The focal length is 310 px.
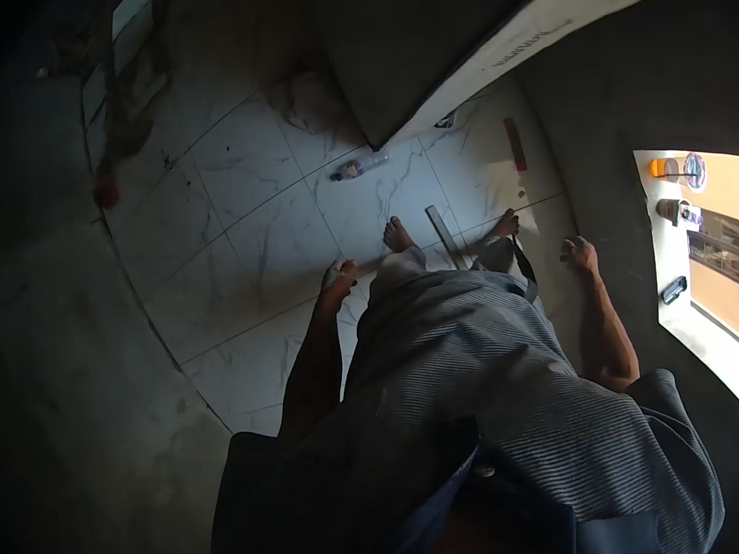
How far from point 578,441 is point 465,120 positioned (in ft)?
4.091

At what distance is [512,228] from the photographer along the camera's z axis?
4.032 ft

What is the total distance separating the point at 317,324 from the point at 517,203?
3.465ft

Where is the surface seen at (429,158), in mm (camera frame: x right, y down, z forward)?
(232, -487, 1174)

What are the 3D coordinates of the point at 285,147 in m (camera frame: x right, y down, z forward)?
(-0.398, -0.588, 1.287)

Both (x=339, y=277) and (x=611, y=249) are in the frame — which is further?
(x=611, y=249)

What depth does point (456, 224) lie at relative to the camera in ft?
4.067

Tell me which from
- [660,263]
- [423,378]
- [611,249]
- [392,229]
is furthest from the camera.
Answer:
[392,229]

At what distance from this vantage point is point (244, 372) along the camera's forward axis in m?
1.736

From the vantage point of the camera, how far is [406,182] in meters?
1.231

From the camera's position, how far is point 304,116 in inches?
46.91

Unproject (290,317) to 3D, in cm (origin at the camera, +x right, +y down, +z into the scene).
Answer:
(-40.8, 20.3, 152.8)

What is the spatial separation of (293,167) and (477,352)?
1275 mm

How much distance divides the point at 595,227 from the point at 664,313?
0.443 meters

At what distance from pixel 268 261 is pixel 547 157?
1365mm

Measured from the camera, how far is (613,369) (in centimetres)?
28.7

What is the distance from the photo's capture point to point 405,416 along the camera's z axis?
205 millimetres

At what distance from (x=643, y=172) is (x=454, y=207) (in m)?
0.791

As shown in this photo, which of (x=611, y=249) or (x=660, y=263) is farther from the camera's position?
(x=611, y=249)

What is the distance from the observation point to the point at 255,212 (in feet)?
4.684

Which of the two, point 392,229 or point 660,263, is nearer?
point 660,263

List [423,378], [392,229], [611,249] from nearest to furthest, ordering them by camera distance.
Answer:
1. [423,378]
2. [611,249]
3. [392,229]

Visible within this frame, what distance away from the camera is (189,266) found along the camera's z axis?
1.646 m
